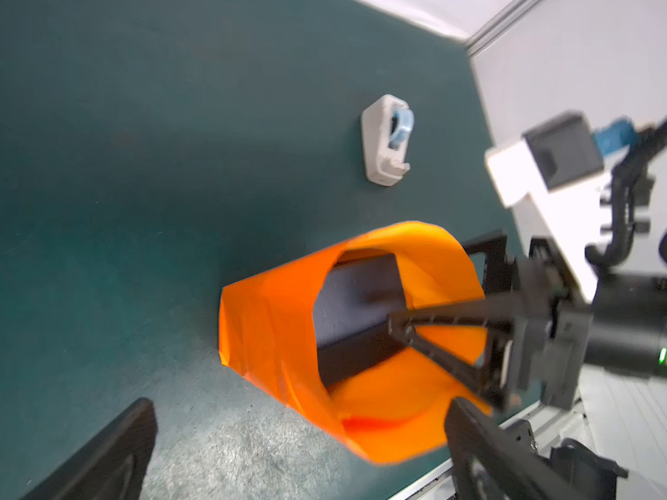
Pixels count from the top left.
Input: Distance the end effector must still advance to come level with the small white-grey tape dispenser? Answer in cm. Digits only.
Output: 39.3
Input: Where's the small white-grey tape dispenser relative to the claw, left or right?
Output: right
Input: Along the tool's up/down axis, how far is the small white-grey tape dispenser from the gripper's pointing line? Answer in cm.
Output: 2.1 up
